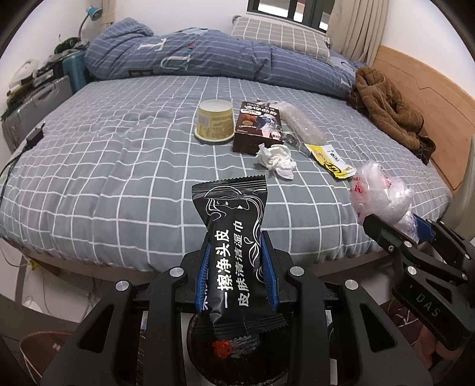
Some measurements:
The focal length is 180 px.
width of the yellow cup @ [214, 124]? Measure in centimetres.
About 7.2cm.
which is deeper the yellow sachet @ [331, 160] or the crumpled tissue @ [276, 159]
The yellow sachet is the more distant one.
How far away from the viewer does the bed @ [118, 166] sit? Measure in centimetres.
Estimated at 26.4cm.
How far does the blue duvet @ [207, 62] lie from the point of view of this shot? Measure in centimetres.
Its depth is about 69.2cm.
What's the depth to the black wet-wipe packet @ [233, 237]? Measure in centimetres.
The depth is 9.9cm.
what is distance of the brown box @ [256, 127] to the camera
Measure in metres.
Close to 0.320m.
